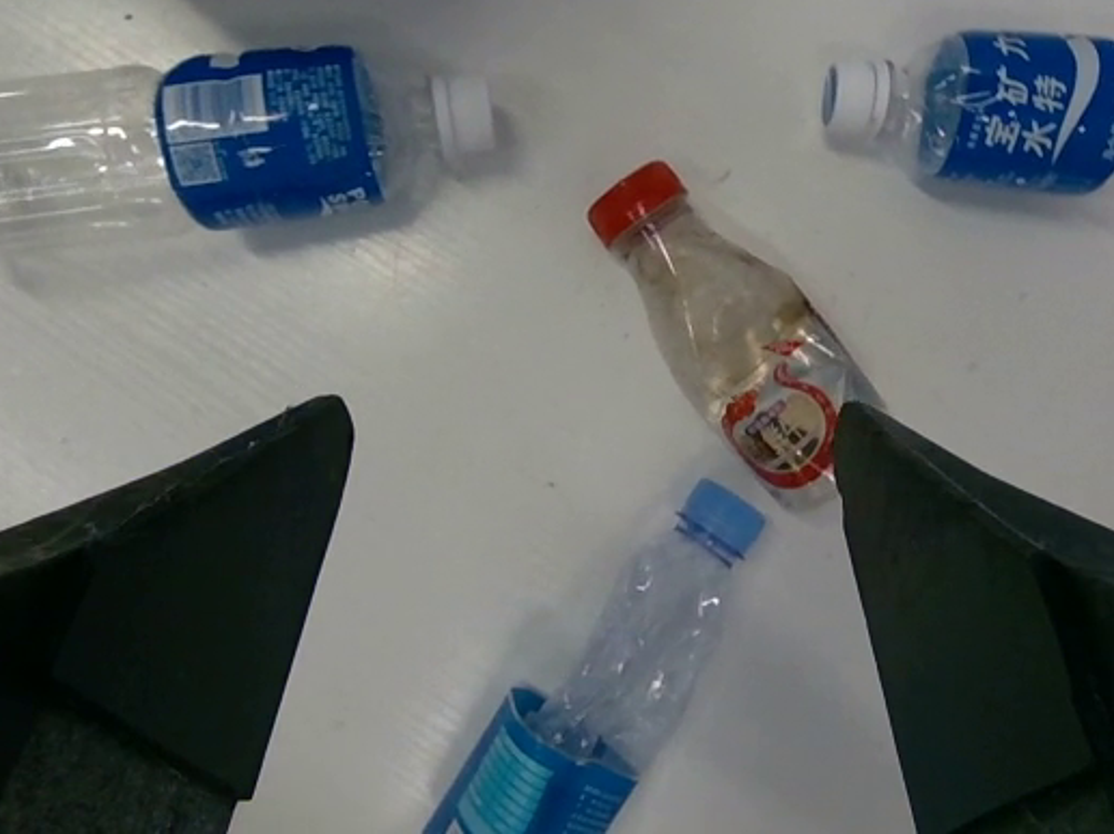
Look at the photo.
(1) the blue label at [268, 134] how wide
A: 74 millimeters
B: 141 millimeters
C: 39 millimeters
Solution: A
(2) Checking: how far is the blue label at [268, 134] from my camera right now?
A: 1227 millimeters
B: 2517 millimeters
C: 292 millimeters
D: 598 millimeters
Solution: C
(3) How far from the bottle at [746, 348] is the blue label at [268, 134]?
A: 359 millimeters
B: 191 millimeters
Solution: B
